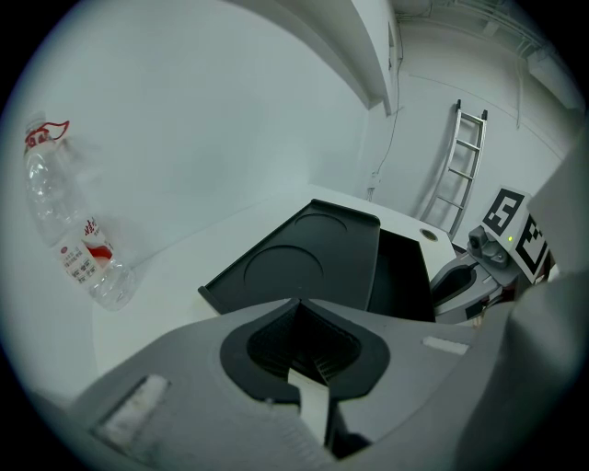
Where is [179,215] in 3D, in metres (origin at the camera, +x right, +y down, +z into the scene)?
(-0.241, -0.038, 0.237)

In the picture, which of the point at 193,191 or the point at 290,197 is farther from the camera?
the point at 290,197

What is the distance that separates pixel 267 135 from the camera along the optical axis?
1.079 feet

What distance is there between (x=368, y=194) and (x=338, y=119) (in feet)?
4.361

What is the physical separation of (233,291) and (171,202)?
0.238 m

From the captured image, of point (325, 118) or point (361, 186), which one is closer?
point (325, 118)

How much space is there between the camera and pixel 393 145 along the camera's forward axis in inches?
49.80

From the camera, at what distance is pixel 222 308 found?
104mm

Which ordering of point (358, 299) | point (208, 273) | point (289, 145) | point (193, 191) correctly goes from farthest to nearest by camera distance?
point (289, 145) > point (193, 191) > point (208, 273) > point (358, 299)

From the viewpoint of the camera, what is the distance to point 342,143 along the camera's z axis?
28.43 inches

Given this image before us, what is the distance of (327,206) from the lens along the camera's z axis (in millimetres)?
258

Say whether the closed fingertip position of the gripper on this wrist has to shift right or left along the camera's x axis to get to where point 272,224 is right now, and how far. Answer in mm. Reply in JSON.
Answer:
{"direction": "left", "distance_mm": 62}

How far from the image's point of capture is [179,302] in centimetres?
15.7

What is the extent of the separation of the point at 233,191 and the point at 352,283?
0.332 metres

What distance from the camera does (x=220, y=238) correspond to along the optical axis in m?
0.275

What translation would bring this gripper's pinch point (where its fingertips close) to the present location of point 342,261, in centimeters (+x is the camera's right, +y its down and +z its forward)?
(4.7, -2.1, 4.5)

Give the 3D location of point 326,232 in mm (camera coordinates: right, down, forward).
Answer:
(45, -3, 200)

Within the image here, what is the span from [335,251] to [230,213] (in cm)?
29.5

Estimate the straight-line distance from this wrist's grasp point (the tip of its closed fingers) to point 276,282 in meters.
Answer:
0.033

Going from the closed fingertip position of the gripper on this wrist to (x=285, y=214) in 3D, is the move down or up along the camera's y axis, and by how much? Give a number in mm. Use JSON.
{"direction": "up", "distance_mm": 105}

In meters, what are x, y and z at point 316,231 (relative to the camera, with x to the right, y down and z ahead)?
(0.030, -0.004, 0.200)

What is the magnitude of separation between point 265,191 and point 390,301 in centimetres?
42.0

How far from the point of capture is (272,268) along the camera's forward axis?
142 millimetres

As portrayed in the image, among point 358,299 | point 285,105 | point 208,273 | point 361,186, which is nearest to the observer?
point 358,299

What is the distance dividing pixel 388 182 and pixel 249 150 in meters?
1.839

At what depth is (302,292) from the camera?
131 mm

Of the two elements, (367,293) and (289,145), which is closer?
(367,293)
